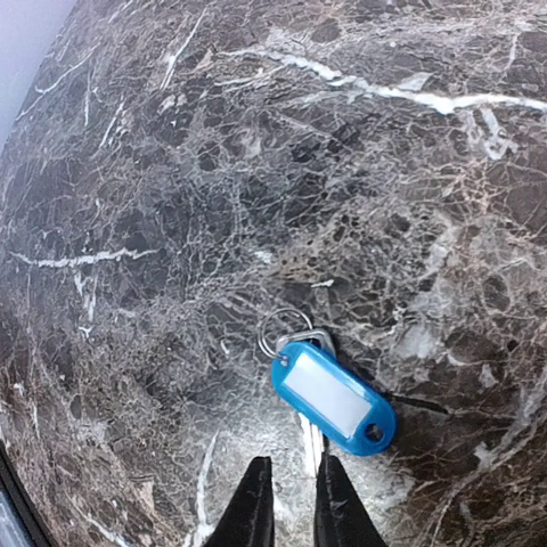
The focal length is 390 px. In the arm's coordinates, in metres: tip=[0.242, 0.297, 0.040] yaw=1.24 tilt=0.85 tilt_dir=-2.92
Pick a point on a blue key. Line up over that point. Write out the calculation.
Blue key: at (350, 413)
Where the gripper would land: (339, 453)
Error right in the picture ≈ 0.004 m
Error up in the picture ≈ 0.013 m
Picture right, in the arm's axes = (cos(yaw), sin(yaw)) = (cos(1.24), sin(1.24)) = (0.325, 0.946)
Picture up, in the arm's axes = (-sin(yaw), cos(yaw)) = (-0.946, 0.325)
Move = error right · picture right + error up · picture up = 0.004 · (0.325, 0.946) + 0.013 · (-0.946, 0.325) = (-0.011, 0.008) m
New position = tip + move = (0.242, 0.297) + (-0.011, 0.008) = (0.231, 0.305) m
Length of the move = √((-0.011)² + 0.008²) = 0.014 m
Lined up already (within 0.02 m)? 0.014 < 0.02, so yes
